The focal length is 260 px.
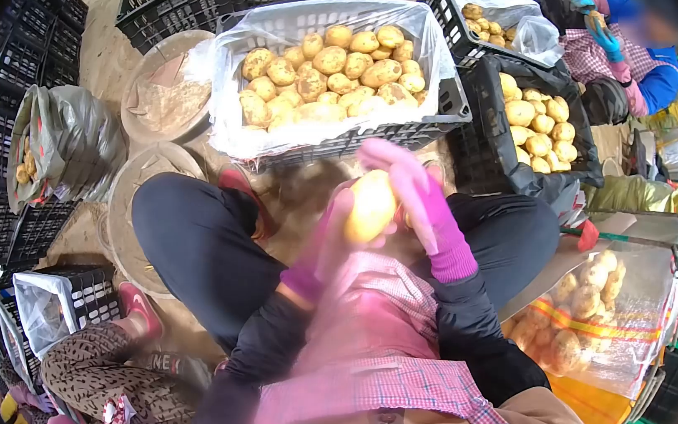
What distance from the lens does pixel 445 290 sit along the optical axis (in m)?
0.300

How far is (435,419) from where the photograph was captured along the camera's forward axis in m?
0.164

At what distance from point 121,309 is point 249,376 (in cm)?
69.2

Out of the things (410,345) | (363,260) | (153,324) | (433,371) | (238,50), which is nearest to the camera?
(433,371)

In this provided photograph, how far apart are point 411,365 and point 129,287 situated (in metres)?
0.829

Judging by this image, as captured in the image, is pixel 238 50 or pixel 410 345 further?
pixel 238 50

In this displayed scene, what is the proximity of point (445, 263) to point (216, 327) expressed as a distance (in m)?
0.312

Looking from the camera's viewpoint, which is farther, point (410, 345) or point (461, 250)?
point (410, 345)

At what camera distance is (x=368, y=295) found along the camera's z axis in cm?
38.3

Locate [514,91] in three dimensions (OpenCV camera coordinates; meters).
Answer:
(0.449, -0.313, 0.494)

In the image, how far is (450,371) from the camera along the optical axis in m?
0.235

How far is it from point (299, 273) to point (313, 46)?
0.531 m

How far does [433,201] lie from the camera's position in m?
0.268

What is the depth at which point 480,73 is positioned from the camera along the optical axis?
494mm

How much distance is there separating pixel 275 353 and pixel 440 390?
8.08 inches

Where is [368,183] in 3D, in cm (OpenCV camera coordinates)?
(3.1, -3.0, 27.5)

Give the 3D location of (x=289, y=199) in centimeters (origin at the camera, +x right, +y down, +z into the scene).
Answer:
(-13.4, -3.3, 68.6)

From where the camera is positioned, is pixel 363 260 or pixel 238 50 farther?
pixel 238 50

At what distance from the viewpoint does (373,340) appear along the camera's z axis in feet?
1.051

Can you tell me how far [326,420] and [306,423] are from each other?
0.018m

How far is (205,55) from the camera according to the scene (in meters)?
0.403

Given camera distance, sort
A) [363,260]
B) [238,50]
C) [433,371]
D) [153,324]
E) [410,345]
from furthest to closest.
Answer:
[153,324] → [238,50] → [363,260] → [410,345] → [433,371]

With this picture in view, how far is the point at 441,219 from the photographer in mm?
272
